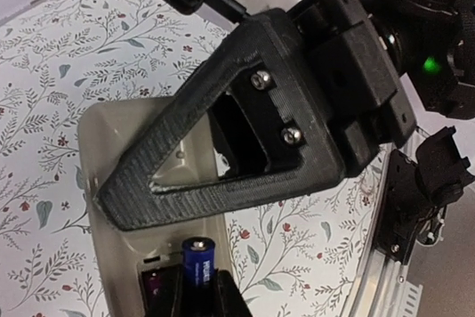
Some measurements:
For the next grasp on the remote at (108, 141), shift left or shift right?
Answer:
Left
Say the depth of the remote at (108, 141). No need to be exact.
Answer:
4 inches
